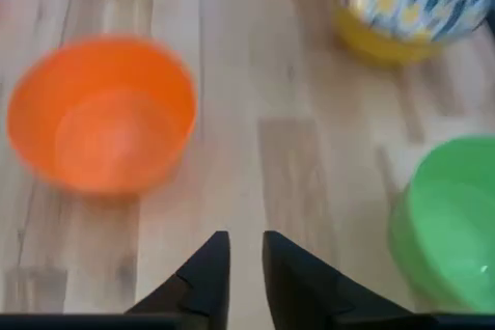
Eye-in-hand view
Determine whether the gripper is lined up with the orange bowl at (103, 112) to a tolerance of 0.051 metres. Return JSON. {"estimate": false}
how far left-right is the bright green mini bowl at (469, 214) relative to the hand
Report lengths in meters. Return JSON. Positive means right. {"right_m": 0.169}
Report the distance the bright green mini bowl at (469, 214) lies ahead of the fingertips along the gripper's heading. Report lengths in meters. Return JSON. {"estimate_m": 0.121}
Would the orange bowl at (103, 112) remain out ahead of the end effector after it moves 0.07 metres forward? Return JSON. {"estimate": true}
